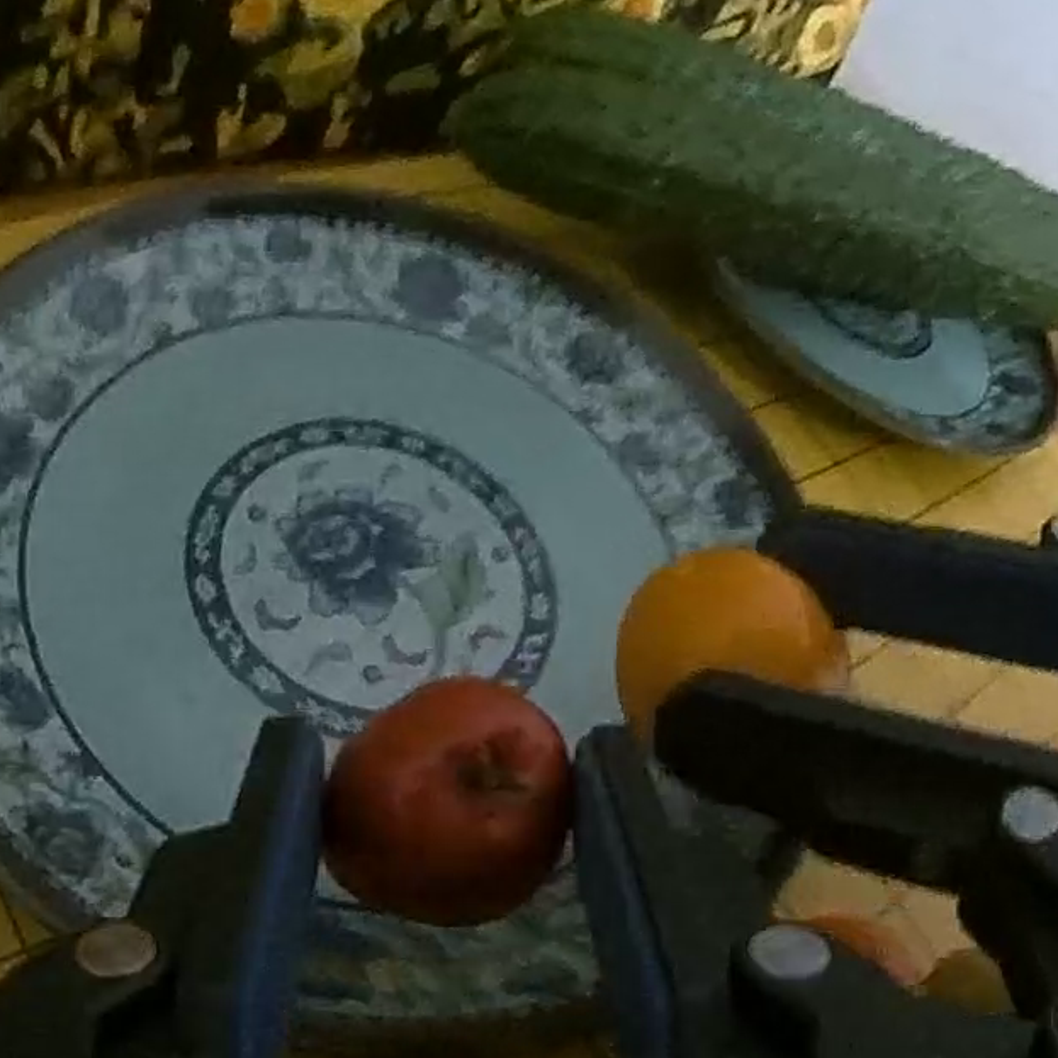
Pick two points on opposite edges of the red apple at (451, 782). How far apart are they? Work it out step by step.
Real size: about 3.0 cm
Edges: (428, 925), (470, 675)
Size in pixels = sqrt((470 - 428)^2 + (925 - 675)^2) = 254 px
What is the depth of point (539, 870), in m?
0.11
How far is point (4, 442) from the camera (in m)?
0.17
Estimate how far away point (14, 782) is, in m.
0.14
